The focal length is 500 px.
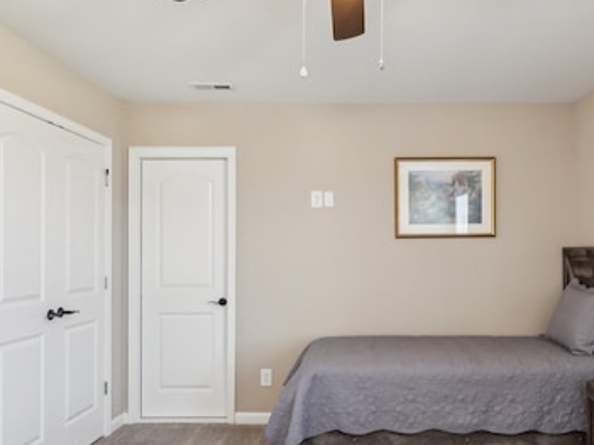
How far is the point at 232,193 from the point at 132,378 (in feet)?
5.20

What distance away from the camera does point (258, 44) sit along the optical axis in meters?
2.73

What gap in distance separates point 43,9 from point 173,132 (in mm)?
1541

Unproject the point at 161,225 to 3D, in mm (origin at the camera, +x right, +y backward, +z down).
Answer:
(-1025, -3871, 30)

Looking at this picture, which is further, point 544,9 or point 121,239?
point 121,239

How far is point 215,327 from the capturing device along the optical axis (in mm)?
3807

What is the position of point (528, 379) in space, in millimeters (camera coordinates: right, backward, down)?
(1299, -2672, 881)

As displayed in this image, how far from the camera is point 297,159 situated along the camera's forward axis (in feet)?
12.6

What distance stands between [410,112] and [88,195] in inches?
93.2

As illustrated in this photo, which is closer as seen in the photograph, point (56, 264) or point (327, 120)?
point (56, 264)

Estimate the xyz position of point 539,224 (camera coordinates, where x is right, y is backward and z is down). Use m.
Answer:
(1.85, -3.67, 0.02)

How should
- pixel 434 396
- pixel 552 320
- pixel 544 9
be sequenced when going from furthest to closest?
1. pixel 552 320
2. pixel 434 396
3. pixel 544 9

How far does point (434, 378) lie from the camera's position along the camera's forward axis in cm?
273

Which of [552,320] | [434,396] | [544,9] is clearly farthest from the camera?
[552,320]

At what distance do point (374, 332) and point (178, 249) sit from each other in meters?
1.63

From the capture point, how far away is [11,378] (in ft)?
8.60

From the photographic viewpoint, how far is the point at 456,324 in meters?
3.67

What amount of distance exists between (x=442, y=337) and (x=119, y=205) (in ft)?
8.40

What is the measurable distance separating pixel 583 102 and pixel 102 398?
13.3ft

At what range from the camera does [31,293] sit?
2777mm

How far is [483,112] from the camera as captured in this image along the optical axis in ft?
12.3

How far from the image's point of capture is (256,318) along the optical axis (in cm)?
378
